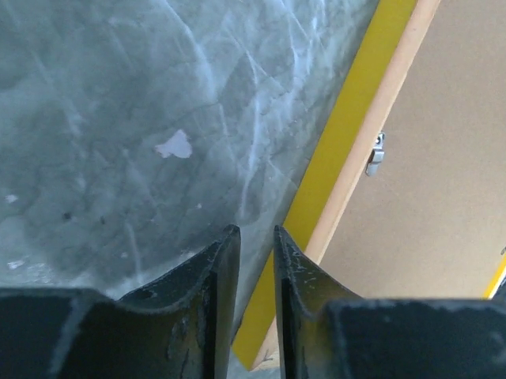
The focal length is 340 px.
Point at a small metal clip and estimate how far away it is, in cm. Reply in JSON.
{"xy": [378, 153], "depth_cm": 16.8}
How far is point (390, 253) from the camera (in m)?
0.218
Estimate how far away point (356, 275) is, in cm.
20.6
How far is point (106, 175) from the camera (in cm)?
11.3
